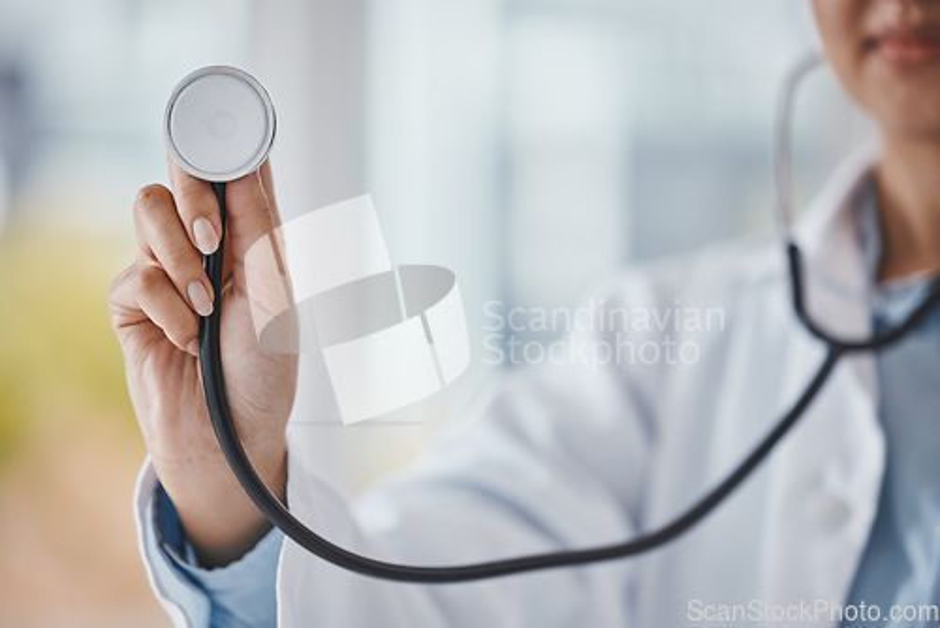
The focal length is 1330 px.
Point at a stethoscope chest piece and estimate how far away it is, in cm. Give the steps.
Pixel: (219, 123)
Endpoints: (219, 66), (219, 181)
Size in the image = 181 - 66 = 115 px
True size: about 4.5 cm
Distance = focal length * true size / size in the image = 1330 * 4.5 / 115 = 52.0 cm
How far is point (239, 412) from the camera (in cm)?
54.2
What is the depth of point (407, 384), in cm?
58.7
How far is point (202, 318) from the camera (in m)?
0.54
